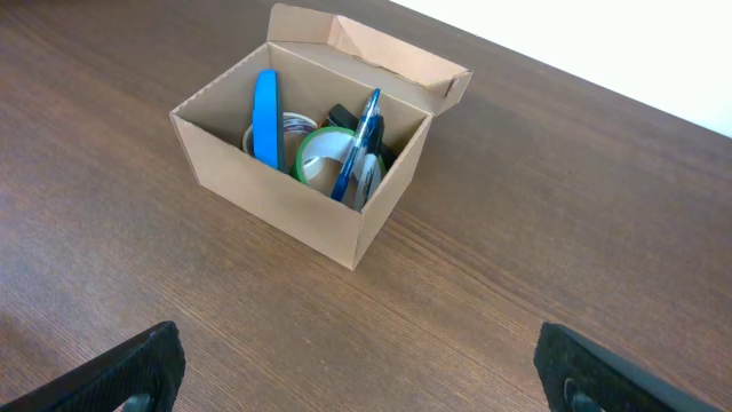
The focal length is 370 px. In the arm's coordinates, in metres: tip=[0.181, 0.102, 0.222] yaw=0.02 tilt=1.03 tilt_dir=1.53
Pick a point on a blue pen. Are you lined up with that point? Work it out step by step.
Blue pen: pixel (357, 152)
Where the gripper would land if it went straight down: below the picture
Error right in the picture ≈ 0.010 m
Error up in the picture ≈ 0.218 m
Picture right, in the arm's axes = (cos(yaw), sin(yaw)) = (cos(0.02), sin(0.02)) = (1.000, 0.020)
Picture up, in the arm's axes = (-sin(yaw), cos(yaw)) = (-0.020, 1.000)
Move = error right * picture right + error up * picture up = 0.010 * (1.000, 0.020) + 0.218 * (-0.020, 1.000) = (0.006, 0.218) m
Target = tip + move = (0.181, 0.102) + (0.006, 0.218) = (0.187, 0.320) m
Distance to move = sqrt(0.006^2 + 0.218^2) = 0.218 m
Lined up (within 0.02 m)? 0.218 >= 0.02, so no
